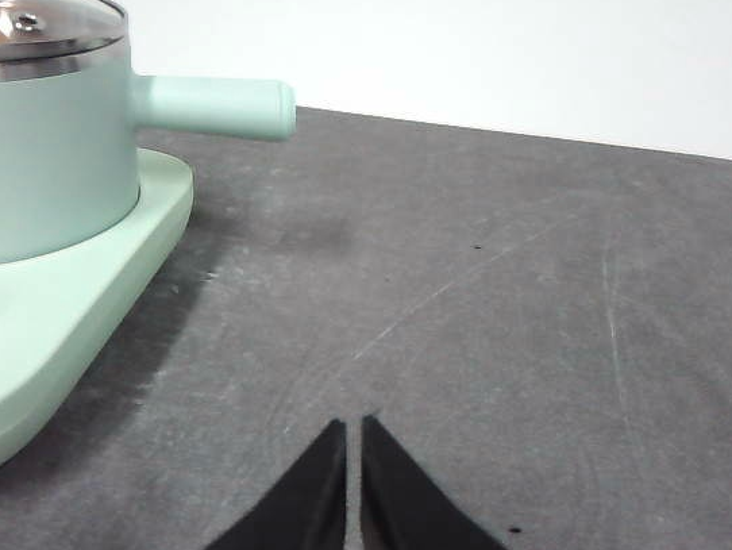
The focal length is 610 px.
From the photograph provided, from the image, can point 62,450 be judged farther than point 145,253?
No

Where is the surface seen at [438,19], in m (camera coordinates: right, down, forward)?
(0.076, -0.271, 0.658)

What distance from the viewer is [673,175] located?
657 millimetres

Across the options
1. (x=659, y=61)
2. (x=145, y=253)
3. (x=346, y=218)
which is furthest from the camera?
(x=659, y=61)

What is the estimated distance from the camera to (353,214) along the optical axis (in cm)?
48.6

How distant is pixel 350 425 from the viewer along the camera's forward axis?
29.1cm

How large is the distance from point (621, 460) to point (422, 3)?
521 millimetres

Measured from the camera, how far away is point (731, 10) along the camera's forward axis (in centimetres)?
63.6

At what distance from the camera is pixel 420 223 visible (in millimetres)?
486

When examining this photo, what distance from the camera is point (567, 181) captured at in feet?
1.983

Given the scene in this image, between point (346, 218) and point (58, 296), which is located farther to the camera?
point (346, 218)

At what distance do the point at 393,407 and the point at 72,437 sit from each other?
0.487 feet

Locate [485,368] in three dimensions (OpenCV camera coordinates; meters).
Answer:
(0.067, 0.052, 0.340)

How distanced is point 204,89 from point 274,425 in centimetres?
17.8

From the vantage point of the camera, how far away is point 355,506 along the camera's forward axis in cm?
25.2

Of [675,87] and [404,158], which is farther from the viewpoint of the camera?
[675,87]

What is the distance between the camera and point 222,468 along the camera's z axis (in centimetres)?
26.0

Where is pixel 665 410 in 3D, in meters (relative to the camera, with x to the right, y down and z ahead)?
(0.159, 0.072, 0.329)

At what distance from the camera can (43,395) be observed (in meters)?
0.225

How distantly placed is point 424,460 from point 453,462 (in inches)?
0.51

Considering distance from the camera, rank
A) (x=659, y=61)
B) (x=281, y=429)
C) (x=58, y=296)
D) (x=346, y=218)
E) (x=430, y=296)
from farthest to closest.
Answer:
(x=659, y=61) → (x=346, y=218) → (x=430, y=296) → (x=281, y=429) → (x=58, y=296)

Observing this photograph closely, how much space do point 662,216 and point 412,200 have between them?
226 millimetres
